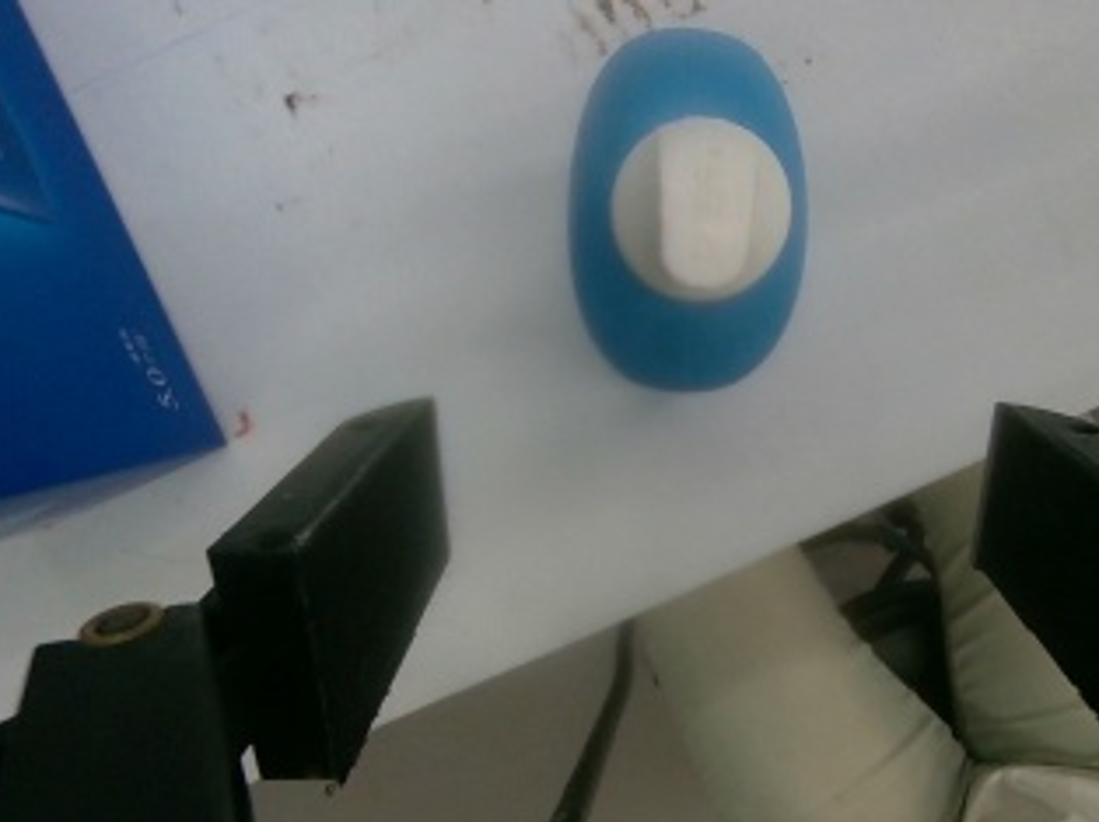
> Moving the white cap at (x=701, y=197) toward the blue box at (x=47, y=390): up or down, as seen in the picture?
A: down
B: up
A
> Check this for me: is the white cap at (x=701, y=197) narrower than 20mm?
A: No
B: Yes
A
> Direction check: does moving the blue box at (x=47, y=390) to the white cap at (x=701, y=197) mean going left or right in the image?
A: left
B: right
B
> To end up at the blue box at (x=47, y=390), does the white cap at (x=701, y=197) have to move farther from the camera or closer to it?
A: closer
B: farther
B
